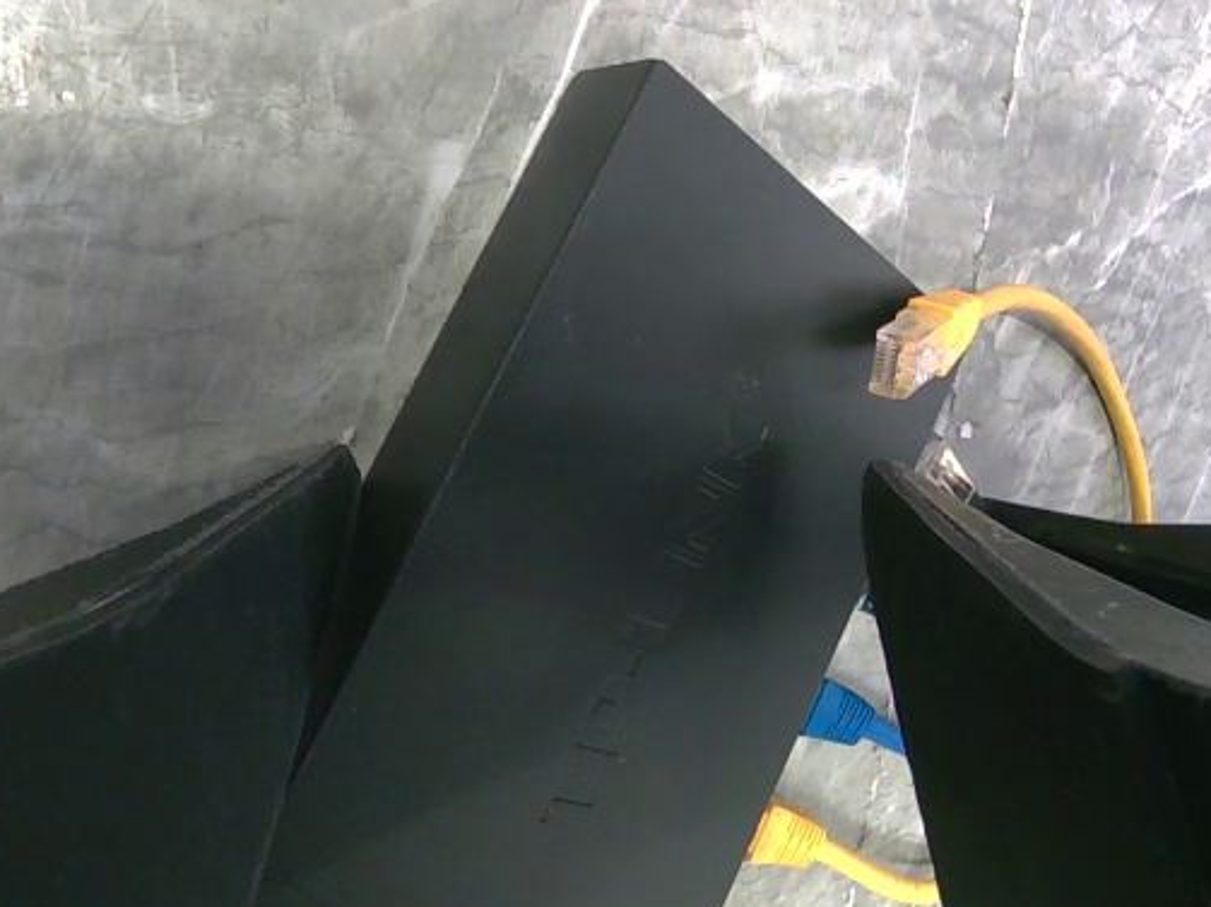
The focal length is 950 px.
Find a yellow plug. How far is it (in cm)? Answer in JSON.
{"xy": [920, 347], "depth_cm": 15.9}
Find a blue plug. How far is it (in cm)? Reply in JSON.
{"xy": [841, 715], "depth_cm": 21.1}
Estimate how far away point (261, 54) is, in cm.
13.6
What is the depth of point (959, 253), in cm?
23.6
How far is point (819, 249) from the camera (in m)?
0.172
